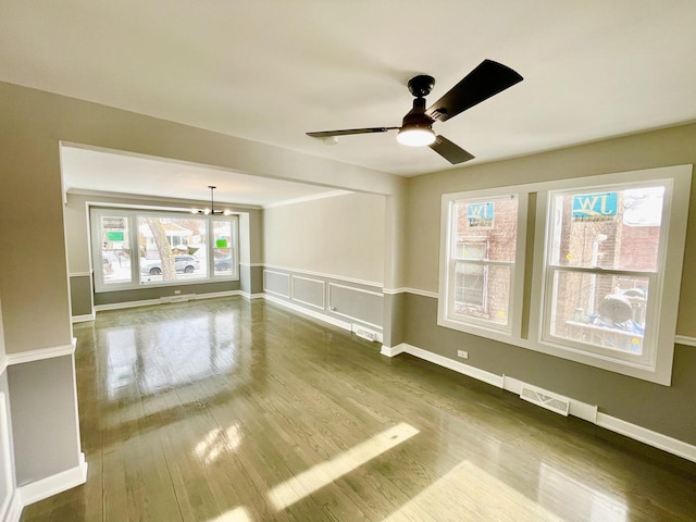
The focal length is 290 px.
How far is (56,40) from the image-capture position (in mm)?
1302

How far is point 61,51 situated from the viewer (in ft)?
4.53

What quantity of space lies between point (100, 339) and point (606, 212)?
266 inches

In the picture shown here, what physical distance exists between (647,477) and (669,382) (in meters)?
0.74

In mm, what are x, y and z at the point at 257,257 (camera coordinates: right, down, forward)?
(-2446, -103, 7691)

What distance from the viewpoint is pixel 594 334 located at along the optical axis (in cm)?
263

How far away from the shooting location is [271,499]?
1814mm

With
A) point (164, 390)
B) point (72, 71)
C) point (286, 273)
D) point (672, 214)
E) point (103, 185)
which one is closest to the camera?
point (72, 71)

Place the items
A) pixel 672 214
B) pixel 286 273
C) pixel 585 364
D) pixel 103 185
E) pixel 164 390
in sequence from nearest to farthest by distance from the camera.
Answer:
pixel 672 214
pixel 585 364
pixel 164 390
pixel 103 185
pixel 286 273

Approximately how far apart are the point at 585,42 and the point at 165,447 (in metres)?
3.62

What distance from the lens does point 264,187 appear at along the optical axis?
16.3 feet

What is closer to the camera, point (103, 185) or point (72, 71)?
point (72, 71)

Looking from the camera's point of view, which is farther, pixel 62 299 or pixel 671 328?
pixel 671 328

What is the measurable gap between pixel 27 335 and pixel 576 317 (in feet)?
13.9

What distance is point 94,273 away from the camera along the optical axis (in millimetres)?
6133

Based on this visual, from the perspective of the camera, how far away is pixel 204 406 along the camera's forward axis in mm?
2801

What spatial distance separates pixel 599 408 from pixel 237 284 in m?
7.85

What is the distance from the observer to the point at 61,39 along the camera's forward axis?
1296 millimetres

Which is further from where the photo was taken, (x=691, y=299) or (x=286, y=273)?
(x=286, y=273)

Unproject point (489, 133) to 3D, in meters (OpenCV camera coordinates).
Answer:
(1.16, -1.04, 2.33)

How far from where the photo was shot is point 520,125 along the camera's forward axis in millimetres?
2174

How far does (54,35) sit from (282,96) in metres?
1.04

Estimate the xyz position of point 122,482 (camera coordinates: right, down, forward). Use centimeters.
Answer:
(-152, 149, 193)
